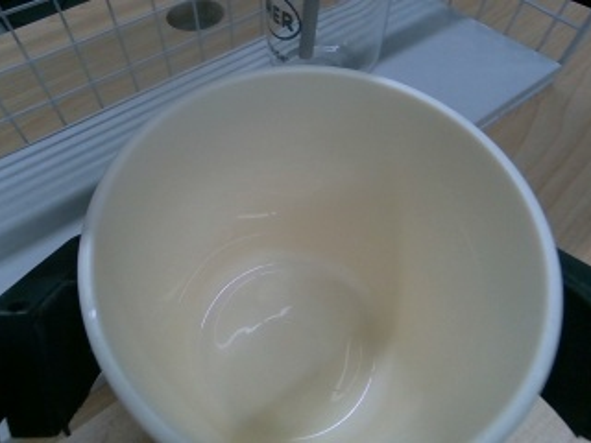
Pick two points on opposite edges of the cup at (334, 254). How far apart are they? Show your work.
Actual size ≈ 8.2 cm
Edges: (80, 254), (556, 254)
Size in pixels = 556 - 80 = 476 px
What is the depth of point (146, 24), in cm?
32.6
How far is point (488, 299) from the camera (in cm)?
7.9
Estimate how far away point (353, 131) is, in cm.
9.6
